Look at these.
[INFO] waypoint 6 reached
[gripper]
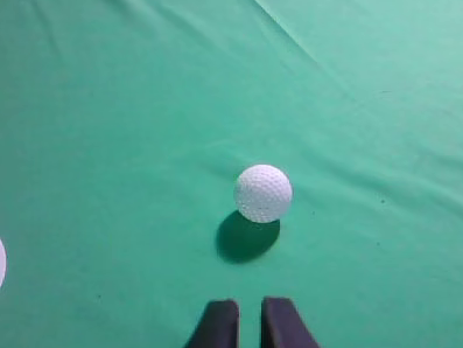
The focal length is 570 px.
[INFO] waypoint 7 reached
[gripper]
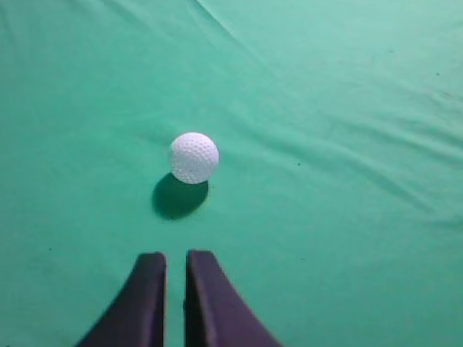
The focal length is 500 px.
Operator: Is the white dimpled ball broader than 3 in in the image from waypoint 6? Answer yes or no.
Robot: no
